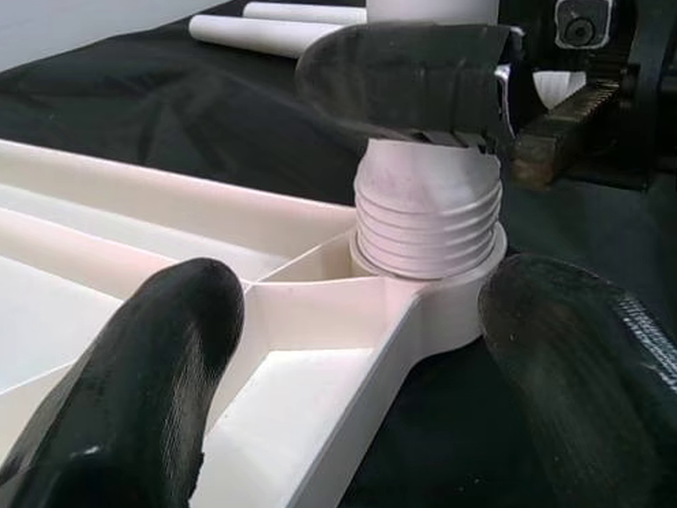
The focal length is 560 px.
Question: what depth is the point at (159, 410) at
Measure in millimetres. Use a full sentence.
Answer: The point at (159, 410) appears at a camera distance of 62 millimetres.

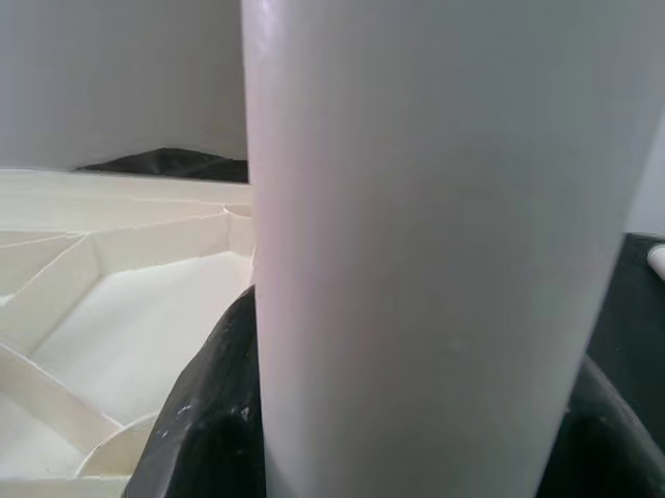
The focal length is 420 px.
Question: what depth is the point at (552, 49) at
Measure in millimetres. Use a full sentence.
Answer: The point at (552, 49) appears at a camera distance of 42 millimetres.

